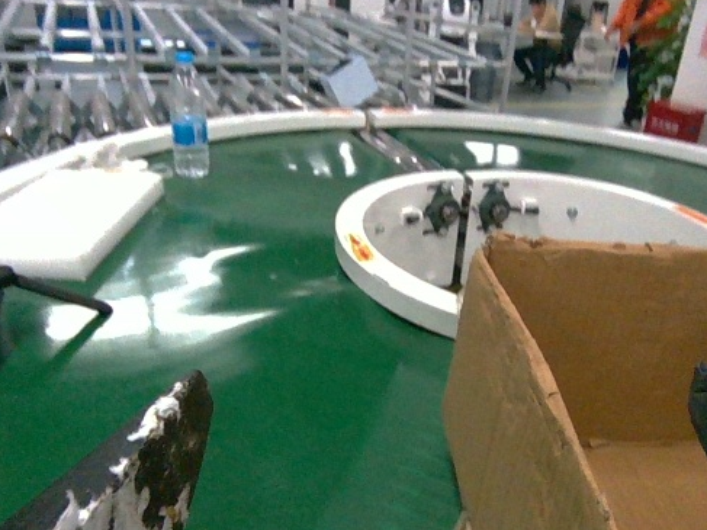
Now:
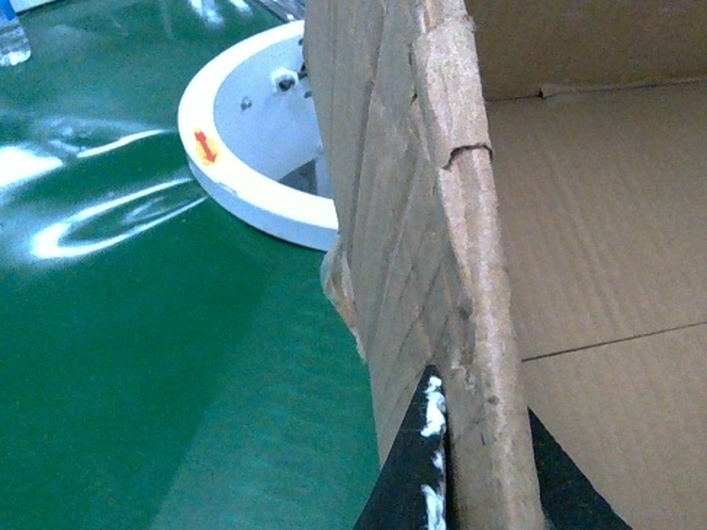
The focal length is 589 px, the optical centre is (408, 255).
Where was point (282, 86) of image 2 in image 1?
[408, 220]
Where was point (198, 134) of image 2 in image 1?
[353, 239]
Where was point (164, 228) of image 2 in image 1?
[317, 304]
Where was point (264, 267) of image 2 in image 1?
[405, 344]
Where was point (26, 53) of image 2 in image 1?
[205, 170]
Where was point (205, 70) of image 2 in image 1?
[354, 195]
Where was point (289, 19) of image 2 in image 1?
[414, 172]
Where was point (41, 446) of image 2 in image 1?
[220, 448]
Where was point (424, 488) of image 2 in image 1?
on the gripper
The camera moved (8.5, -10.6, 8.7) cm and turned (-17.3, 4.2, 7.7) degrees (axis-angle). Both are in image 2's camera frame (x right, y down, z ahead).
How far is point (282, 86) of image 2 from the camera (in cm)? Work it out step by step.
Same point in image 1: (408, 220)
Lens distortion: small
Without the rotation = (408, 220) rotated by (17.3, -4.2, -7.7) degrees = (345, 36)
Shift in x = 345 − 282 = 63 px
Pixels from centre = 345 − 408 = -63 px
Depth = (focal length × move right − pixels from centre × move ahead) / shift = (589 × 8.5 − (-63) × 8.7) / 63 = (5006.5 − (-548.1)) / 63 = 5554.6 / 63 = 88.2 cm
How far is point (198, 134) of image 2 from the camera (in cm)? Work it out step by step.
Same point in image 1: (353, 239)
Lens distortion: small
Without the rotation = (353, 239) rotated by (17.3, -4.2, -7.7) degrees = (290, 65)
Shift in x = 290 − 198 = 92 px
Pixels from centre = 290 − 408 = -118 px
Depth = (focal length × move right − pixels from centre × move ahead) / shift = (589 × 8.5 − (-118) × 8.7) / 92 = (5006.5 − (-1026.6)) / 92 = 6033.1 / 92 = 65.6 cm
